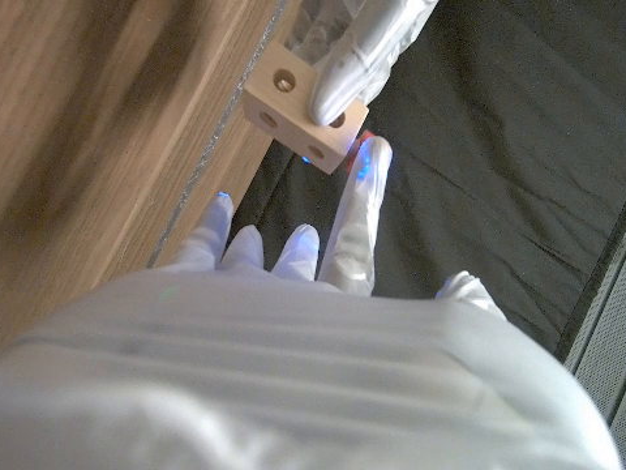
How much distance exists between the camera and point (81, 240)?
0.236 m

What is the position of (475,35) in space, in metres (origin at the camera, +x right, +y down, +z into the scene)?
(0.370, -0.419, 0.679)

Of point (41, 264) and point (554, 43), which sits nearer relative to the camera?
point (41, 264)

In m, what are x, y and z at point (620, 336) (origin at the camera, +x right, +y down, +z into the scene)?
(1.260, 0.385, 1.188)

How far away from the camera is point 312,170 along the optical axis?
0.646 metres

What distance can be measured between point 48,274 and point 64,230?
3.6 centimetres

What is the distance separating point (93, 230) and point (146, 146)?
0.080 metres

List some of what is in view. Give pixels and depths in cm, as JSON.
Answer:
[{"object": "block", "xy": [299, 111], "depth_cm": 13.2}]

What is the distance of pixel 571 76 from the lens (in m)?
0.685

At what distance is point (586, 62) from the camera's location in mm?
688

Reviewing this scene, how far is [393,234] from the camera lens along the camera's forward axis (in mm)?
651

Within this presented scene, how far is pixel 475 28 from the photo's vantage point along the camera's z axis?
68.0cm

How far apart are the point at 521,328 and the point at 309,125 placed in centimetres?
75.0

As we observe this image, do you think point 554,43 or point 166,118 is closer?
point 166,118

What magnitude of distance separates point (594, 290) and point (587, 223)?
0.476 feet

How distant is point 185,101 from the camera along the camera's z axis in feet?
0.928

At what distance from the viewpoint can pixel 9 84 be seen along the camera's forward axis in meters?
0.143
